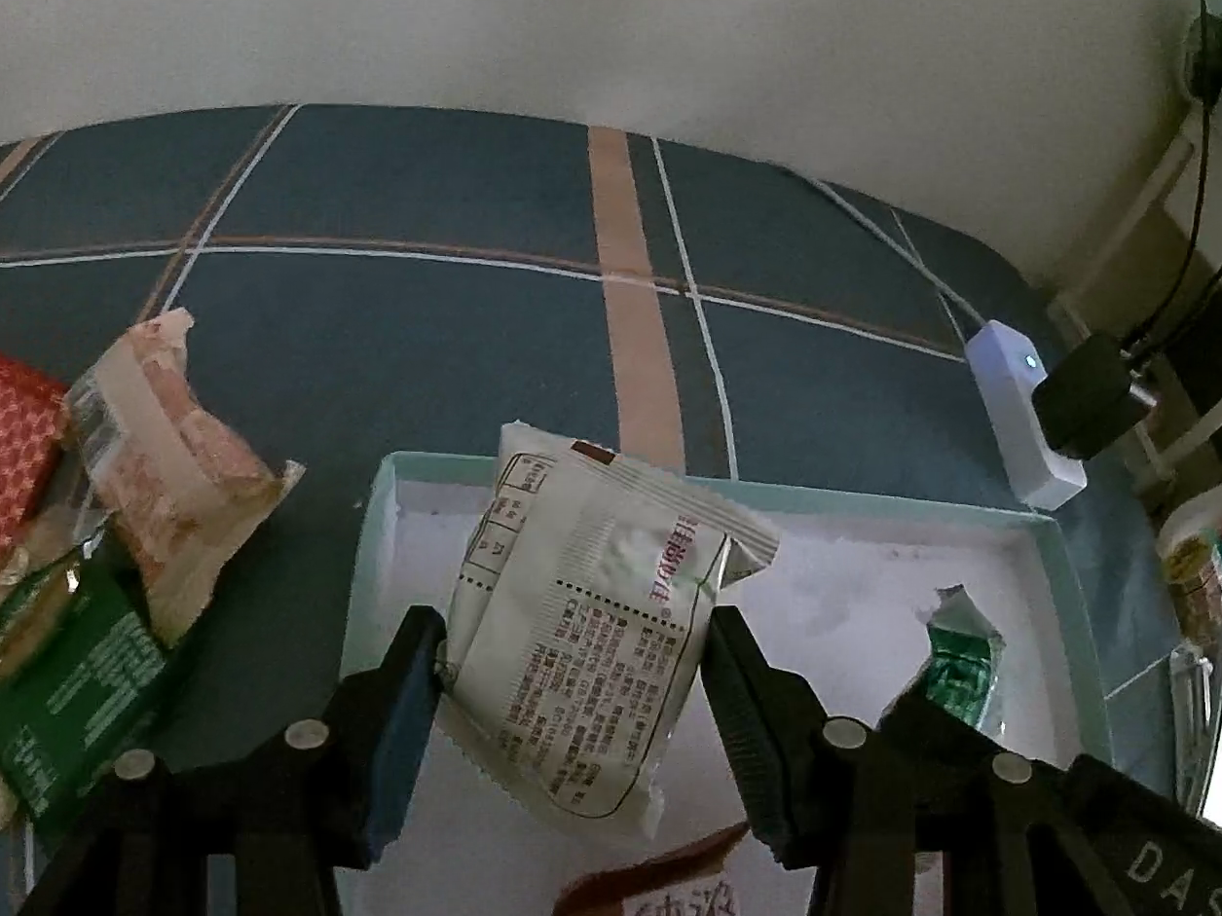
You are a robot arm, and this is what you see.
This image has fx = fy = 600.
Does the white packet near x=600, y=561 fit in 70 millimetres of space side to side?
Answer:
yes
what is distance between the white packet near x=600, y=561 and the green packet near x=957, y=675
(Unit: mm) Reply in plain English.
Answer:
roughly 106 millimetres
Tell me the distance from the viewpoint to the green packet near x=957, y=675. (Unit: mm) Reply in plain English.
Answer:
Maybe 128 millimetres.
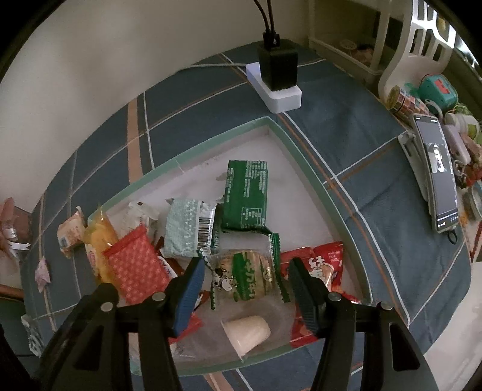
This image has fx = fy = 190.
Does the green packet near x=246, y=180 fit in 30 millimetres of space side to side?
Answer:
no
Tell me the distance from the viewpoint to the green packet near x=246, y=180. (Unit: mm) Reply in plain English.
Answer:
Maybe 180 millimetres.
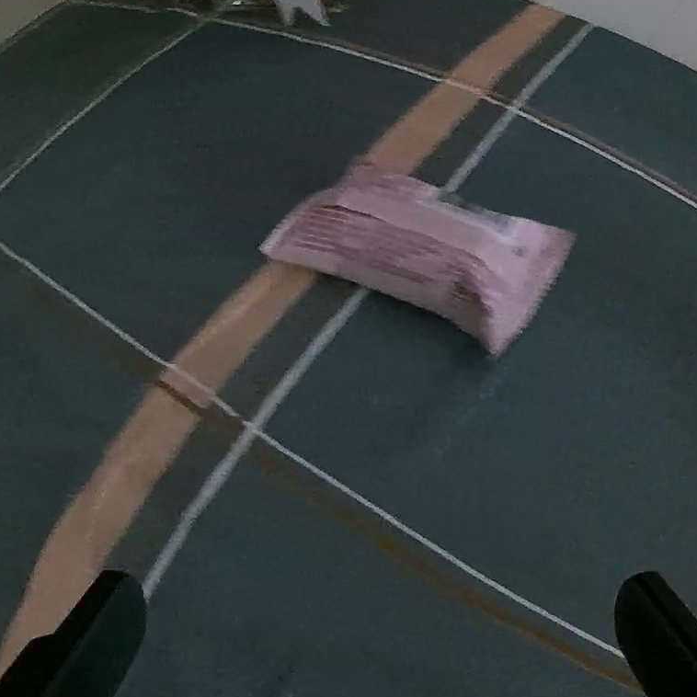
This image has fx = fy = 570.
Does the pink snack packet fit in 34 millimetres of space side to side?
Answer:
no
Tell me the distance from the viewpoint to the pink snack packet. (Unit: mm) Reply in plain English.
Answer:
Maybe 202 millimetres.
